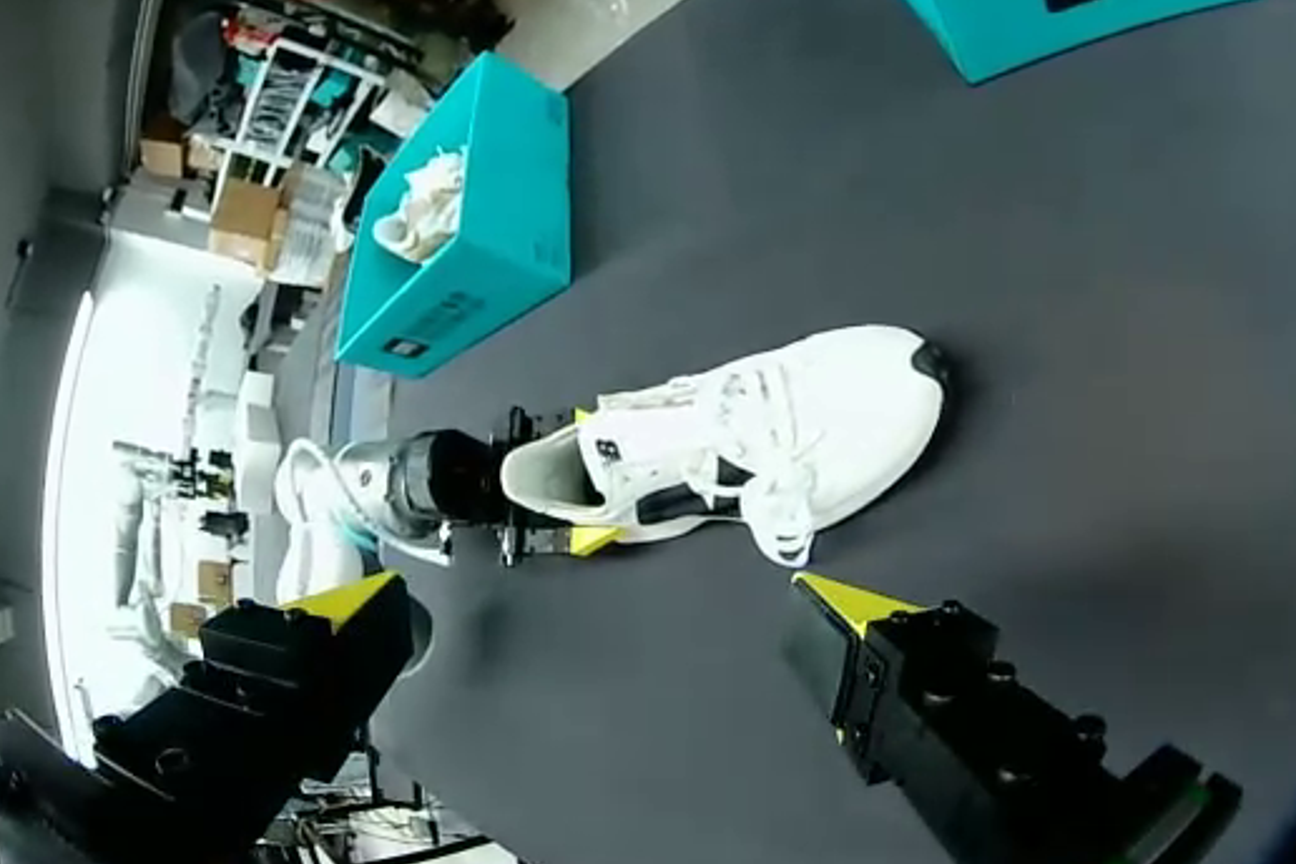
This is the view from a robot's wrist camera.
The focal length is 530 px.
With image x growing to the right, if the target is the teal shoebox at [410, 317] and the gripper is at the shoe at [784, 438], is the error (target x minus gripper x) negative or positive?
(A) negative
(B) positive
A
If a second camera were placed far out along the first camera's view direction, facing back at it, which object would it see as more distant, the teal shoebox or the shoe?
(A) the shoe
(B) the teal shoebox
A
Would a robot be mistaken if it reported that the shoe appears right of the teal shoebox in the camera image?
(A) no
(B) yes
A
